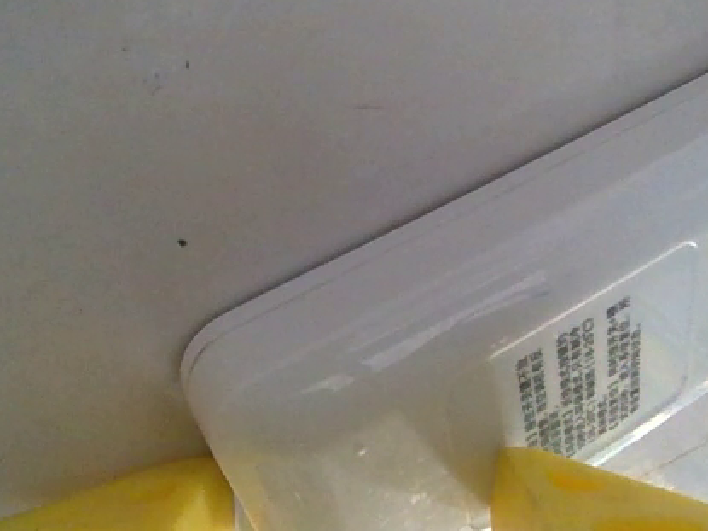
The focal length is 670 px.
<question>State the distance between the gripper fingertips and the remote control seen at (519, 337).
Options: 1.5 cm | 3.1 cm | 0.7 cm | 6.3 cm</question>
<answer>3.1 cm</answer>
